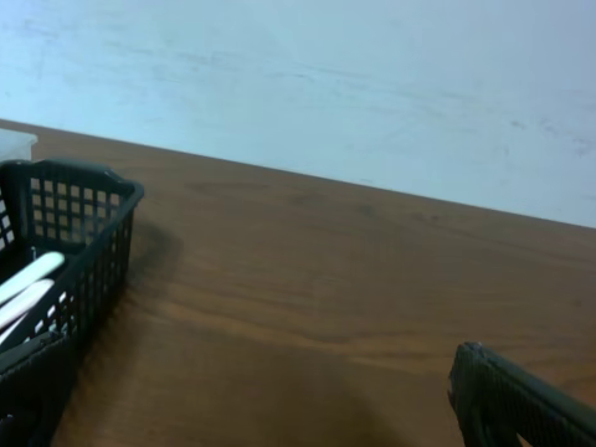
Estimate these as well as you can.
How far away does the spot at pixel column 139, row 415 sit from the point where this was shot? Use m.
Approx. 0.248 m.
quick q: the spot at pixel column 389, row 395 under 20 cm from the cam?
No.
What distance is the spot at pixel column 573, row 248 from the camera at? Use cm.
Approx. 57.7 cm.
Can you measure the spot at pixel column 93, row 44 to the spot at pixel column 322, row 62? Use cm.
Approx. 31.2 cm.
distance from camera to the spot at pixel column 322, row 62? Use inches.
Approx. 21.0 in.
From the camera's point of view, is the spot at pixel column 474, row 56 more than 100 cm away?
No.
